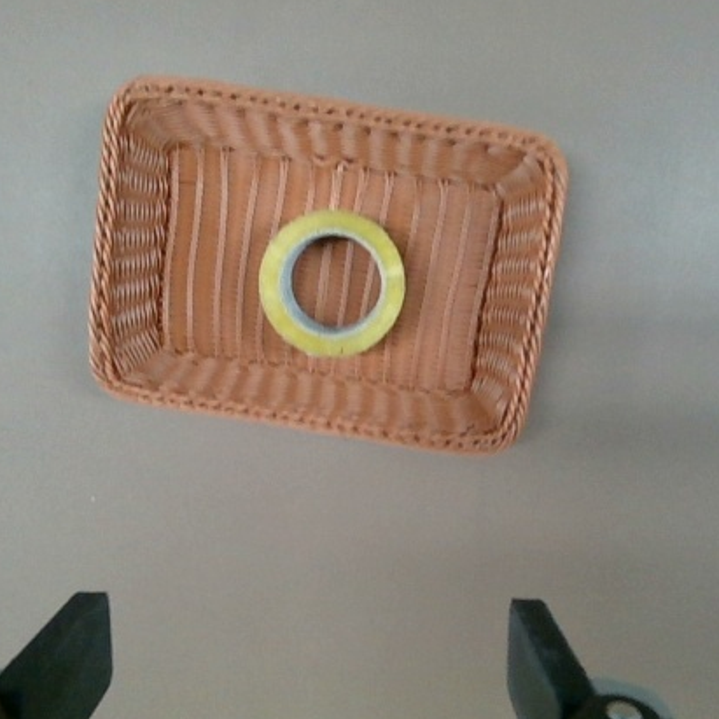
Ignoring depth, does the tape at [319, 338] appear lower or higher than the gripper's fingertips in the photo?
Higher.
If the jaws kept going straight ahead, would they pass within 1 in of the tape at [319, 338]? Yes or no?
No.
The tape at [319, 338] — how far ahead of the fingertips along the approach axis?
About 14.7 in.
